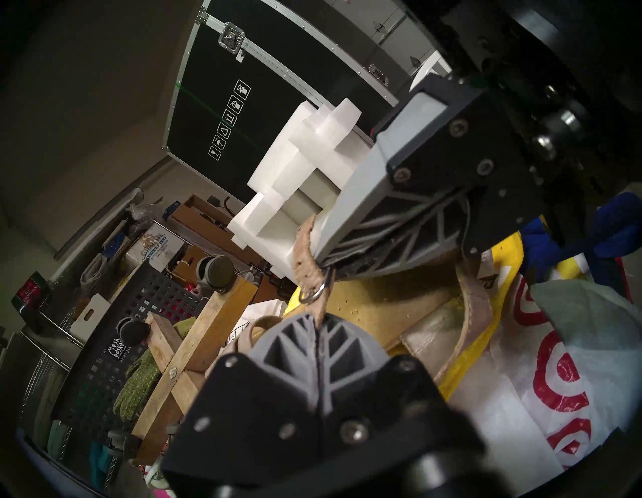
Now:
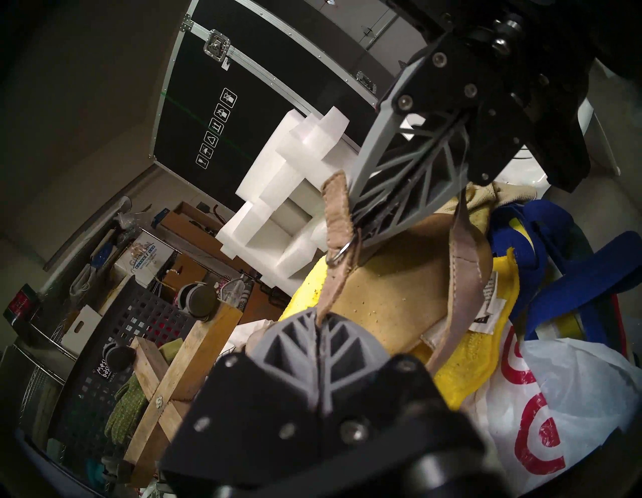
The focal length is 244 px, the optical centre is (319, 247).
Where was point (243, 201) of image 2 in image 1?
[254, 192]
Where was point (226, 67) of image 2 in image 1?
[240, 59]
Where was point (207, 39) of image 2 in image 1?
[222, 32]
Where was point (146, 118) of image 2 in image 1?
[158, 112]
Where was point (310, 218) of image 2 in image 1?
[320, 209]
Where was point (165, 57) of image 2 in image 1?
[177, 52]
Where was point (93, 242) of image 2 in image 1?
[105, 232]
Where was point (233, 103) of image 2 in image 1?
[246, 94]
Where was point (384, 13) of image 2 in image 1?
[394, 10]
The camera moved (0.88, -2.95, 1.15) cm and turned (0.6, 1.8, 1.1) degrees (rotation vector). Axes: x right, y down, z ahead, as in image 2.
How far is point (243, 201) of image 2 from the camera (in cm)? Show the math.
In image 1: (254, 192)
Lens distortion: small
Corrected for the turn = (254, 192) rotated by (-0.6, -1.8, -1.1) degrees = (245, 196)
Disparity in y = 196 - 201 = -5 px, too small to triangulate
Estimated depth ~ 142.3 cm
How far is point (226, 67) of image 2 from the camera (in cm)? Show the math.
In image 1: (240, 59)
Lens distortion: too large to triangulate
Estimated depth ~ 90.4 cm
